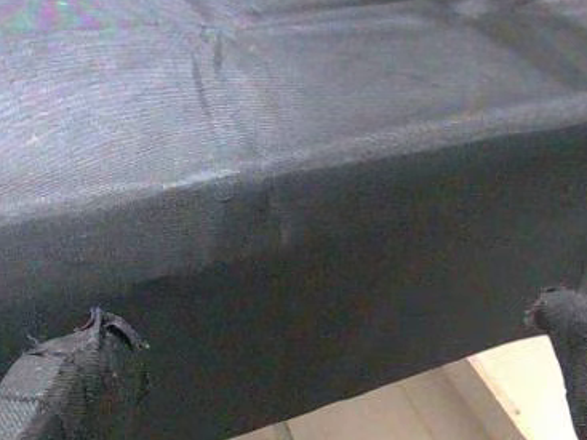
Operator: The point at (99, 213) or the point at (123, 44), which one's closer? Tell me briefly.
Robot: Looks like the point at (99, 213).
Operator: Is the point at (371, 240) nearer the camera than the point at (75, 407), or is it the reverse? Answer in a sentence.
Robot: I'd say the point at (75, 407).
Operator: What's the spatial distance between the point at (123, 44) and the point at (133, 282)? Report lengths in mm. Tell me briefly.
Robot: Approximately 102 mm.
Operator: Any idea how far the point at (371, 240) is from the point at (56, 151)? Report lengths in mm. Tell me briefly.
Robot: 113 mm or so.
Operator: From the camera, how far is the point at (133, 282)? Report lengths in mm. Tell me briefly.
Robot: 210 mm from the camera.
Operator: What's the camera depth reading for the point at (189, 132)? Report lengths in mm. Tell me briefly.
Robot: Depth: 227 mm.
